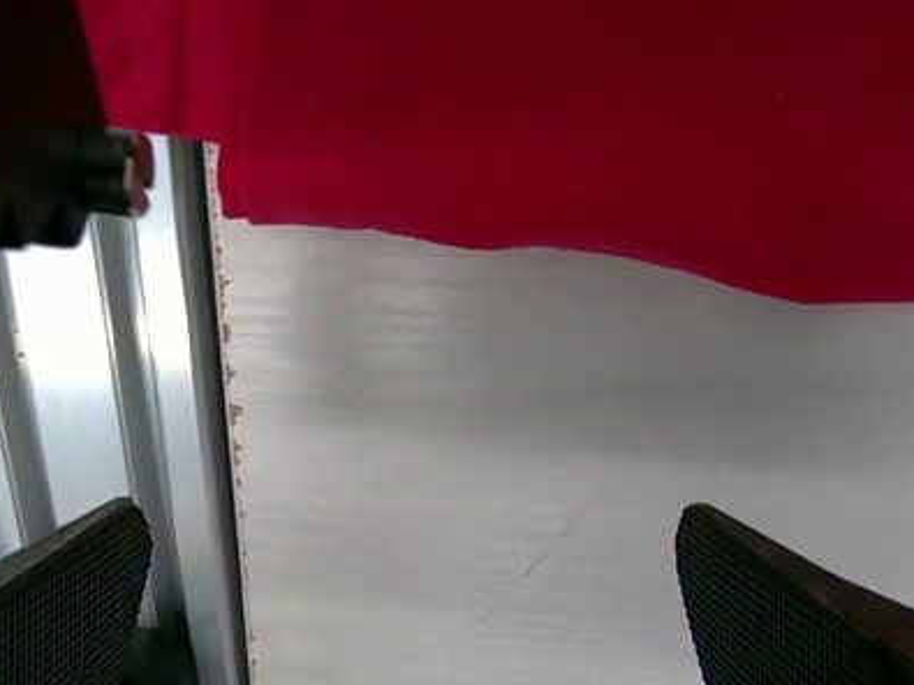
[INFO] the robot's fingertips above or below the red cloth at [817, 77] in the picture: Below.
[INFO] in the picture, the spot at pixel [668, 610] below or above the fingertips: Below.
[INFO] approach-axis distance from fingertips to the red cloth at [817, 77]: 60 millimetres.
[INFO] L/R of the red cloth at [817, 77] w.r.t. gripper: Right.
